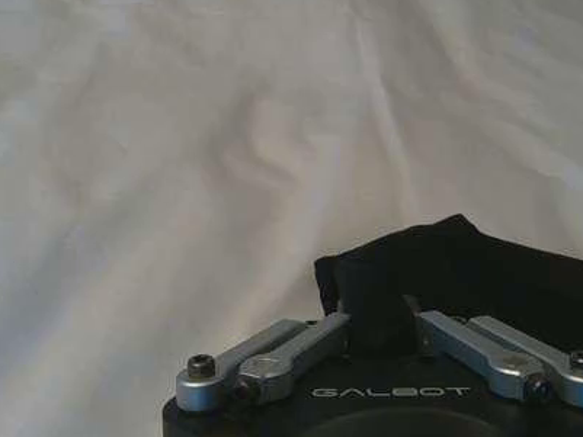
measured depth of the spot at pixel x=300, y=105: 35.7cm
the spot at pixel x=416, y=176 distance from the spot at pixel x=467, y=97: 13.0cm
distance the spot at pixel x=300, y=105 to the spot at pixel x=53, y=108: 14.0cm
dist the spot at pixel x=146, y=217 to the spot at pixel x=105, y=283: 3.9cm
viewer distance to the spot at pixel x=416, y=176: 30.6cm
